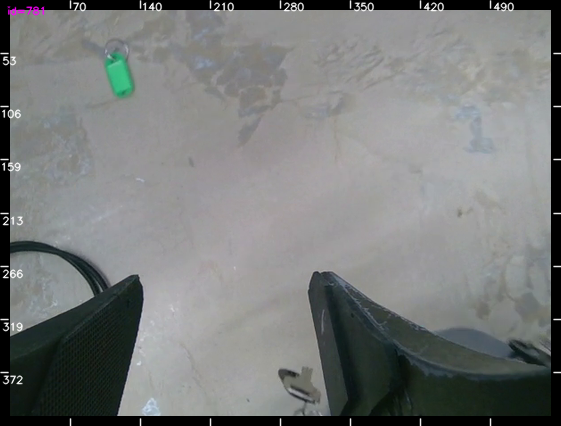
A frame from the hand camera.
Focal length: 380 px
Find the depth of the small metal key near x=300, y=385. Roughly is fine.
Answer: 355 mm.
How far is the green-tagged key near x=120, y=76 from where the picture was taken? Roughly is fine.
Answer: 380 mm.
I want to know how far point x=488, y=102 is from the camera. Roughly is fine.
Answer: 424 mm.
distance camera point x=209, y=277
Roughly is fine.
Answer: 362 mm.
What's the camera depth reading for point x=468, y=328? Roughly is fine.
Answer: 382 mm.
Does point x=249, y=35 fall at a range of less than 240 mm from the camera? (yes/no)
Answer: No.
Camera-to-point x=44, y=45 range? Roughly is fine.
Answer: 383 mm.
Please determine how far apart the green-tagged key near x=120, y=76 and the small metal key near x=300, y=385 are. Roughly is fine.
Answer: 350 mm.
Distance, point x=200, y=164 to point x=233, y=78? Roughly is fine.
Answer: 100 mm.
